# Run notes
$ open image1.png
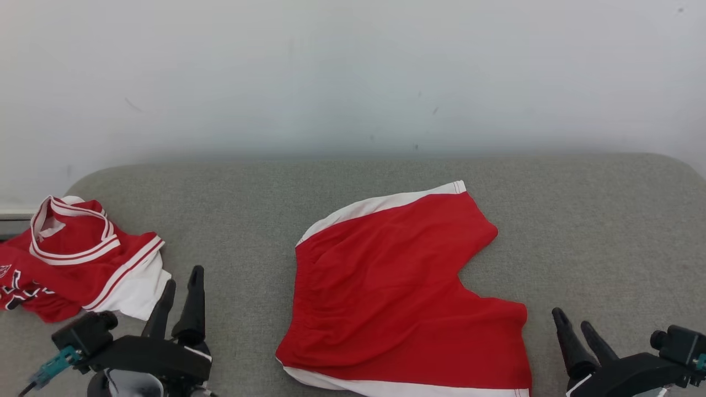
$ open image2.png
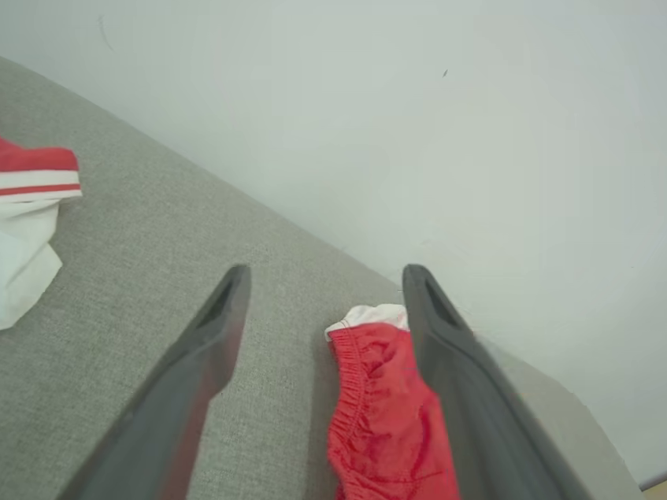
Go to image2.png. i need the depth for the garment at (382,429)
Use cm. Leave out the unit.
24.3
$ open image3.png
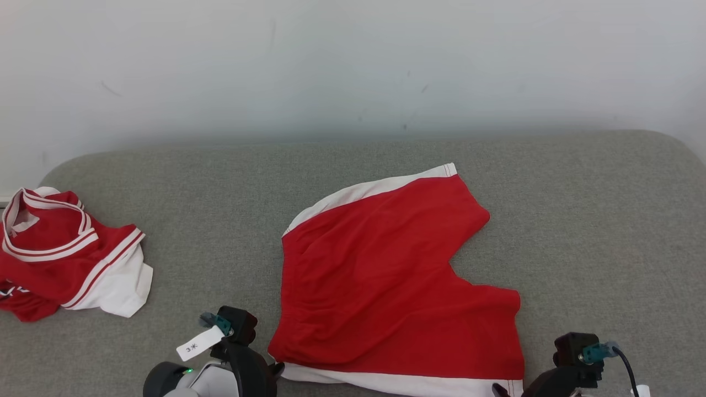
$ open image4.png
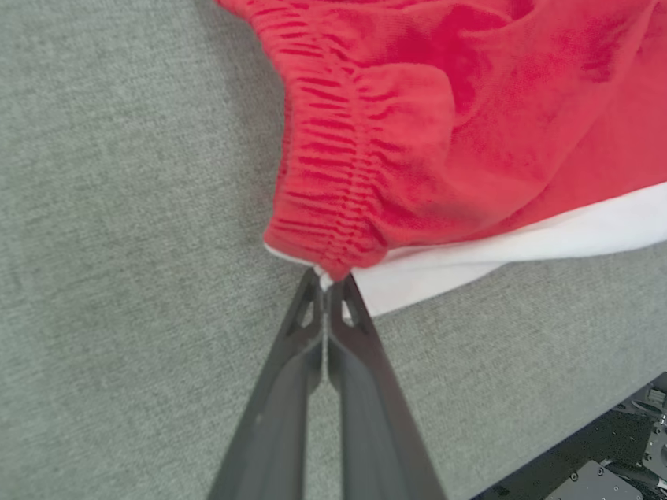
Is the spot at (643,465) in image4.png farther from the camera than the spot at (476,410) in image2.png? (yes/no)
yes
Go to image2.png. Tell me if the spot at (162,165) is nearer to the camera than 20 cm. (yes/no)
no
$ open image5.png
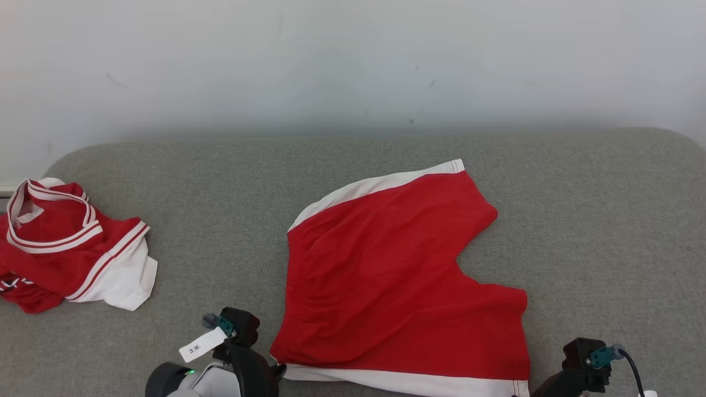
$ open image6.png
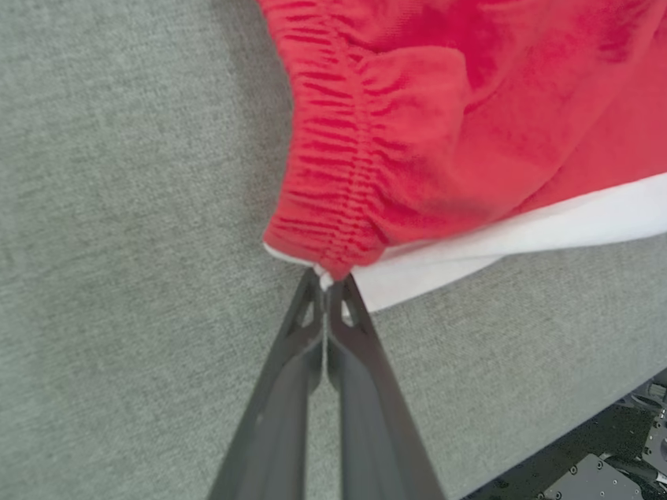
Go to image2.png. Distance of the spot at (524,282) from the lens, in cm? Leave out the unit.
73.5
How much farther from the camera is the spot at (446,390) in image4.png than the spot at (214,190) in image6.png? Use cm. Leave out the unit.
3.1
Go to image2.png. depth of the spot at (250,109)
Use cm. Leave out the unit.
53.0
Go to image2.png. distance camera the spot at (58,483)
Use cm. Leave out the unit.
15.3
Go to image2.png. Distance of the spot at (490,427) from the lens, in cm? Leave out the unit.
6.5
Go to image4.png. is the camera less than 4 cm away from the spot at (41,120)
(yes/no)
no
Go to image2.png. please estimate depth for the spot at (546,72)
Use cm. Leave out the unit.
53.2
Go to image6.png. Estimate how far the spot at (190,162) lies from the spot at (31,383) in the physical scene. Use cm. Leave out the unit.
6.9
